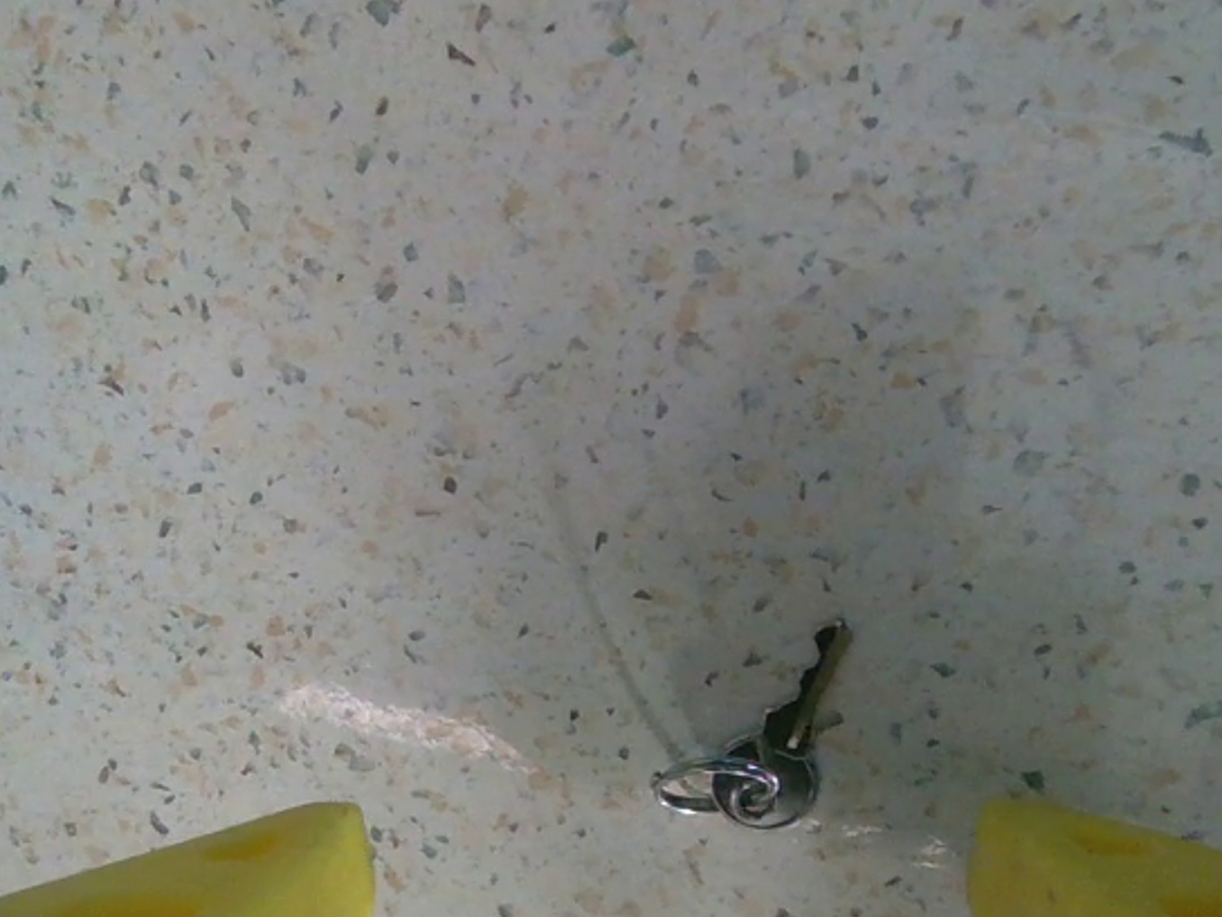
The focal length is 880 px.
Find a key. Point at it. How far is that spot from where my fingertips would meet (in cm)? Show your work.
Where the fingertips would meet: pixel (667, 846), depth ≈ 9.3 cm
Key: pixel (789, 729), depth ≈ 11.4 cm
Ahead = object depth - fingertip depth = 11.4 - 9.3 = 2.1 cm
Right of the fingertips ≈ 1.6 cm
Down from the fingertips ≈ -0.7 cm
Straight-line distance = √(ahead² + right² + down²) = √(2.1² + 1.6² + (-0.7)²) = 2.7 cm
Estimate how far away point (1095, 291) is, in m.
0.099
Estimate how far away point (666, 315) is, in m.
0.110
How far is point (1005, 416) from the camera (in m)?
0.103
